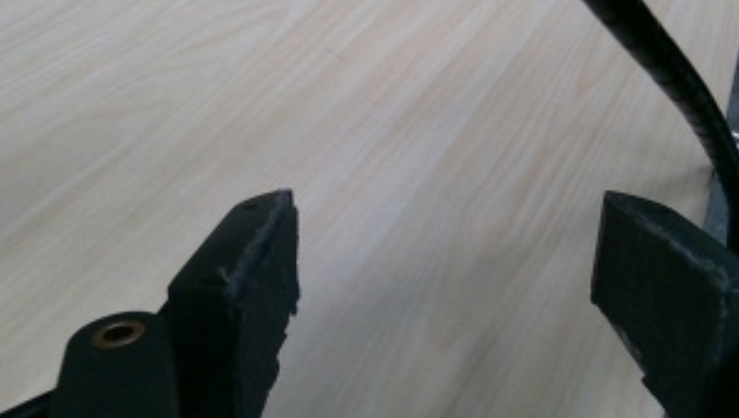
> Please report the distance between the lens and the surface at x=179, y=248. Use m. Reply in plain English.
The camera sees the surface at x=179, y=248 at a depth of 0.20 meters.
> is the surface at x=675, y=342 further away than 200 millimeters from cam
no
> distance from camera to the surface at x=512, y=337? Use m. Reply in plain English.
In camera coordinates, the surface at x=512, y=337 has a depth of 0.17 meters.
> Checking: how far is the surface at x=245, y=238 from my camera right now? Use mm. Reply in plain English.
The depth of the surface at x=245, y=238 is 84 millimeters.
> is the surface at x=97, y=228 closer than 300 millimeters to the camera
yes
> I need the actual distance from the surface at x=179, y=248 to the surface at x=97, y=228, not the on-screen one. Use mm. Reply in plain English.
The distance of the surface at x=179, y=248 from the surface at x=97, y=228 is about 34 millimeters.
